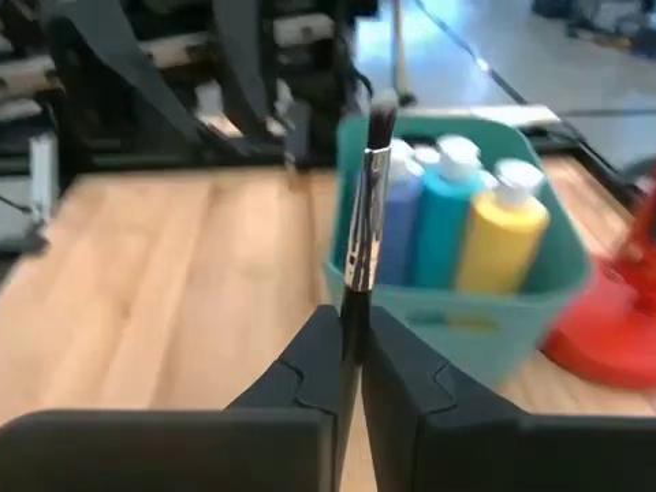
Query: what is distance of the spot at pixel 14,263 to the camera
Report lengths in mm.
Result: 481 millimeters
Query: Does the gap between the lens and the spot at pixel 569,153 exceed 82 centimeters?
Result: no
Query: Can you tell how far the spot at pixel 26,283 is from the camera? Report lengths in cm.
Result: 45.4 centimeters
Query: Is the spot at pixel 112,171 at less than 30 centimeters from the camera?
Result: no
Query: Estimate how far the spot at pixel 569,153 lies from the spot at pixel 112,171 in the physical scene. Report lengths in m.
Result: 0.662 meters
